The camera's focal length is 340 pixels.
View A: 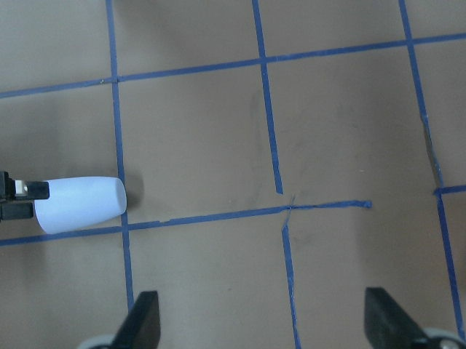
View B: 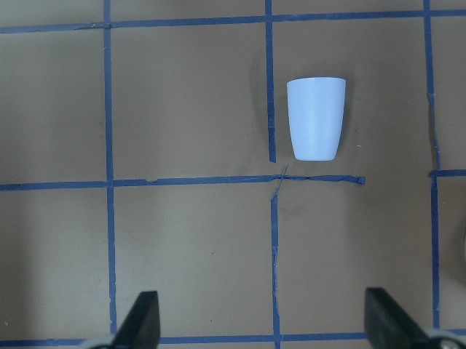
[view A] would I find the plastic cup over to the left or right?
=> left
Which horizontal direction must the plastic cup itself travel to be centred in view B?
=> left
